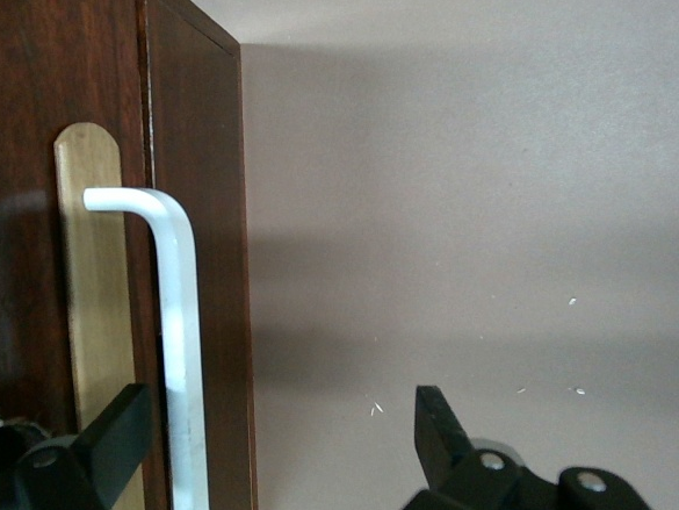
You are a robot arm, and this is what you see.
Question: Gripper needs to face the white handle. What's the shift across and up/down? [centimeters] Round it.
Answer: left 3 cm; up 7 cm

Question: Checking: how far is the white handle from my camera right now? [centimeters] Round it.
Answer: approximately 14 cm

